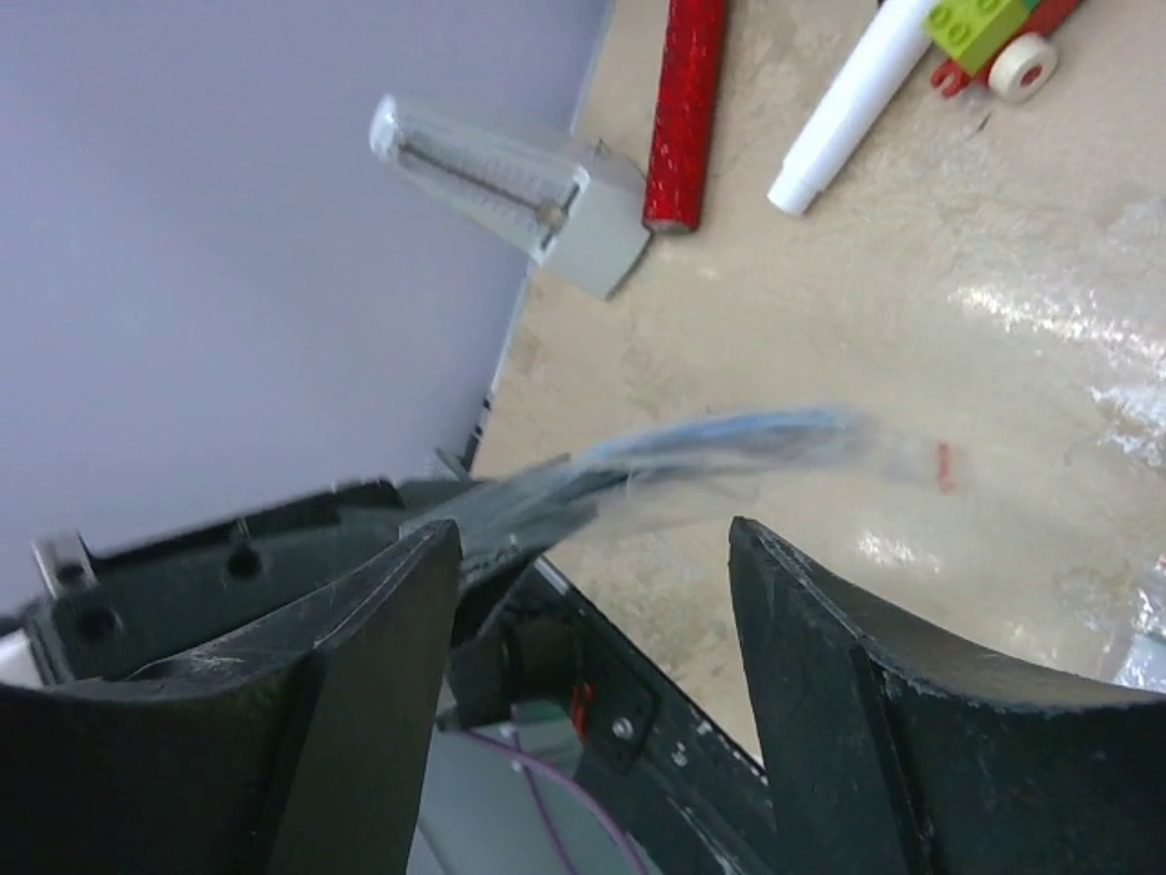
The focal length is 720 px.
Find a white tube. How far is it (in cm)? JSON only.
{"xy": [897, 41], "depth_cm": 37.3}
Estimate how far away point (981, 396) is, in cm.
35.4
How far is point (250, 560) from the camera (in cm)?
17.3
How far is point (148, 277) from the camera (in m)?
0.56
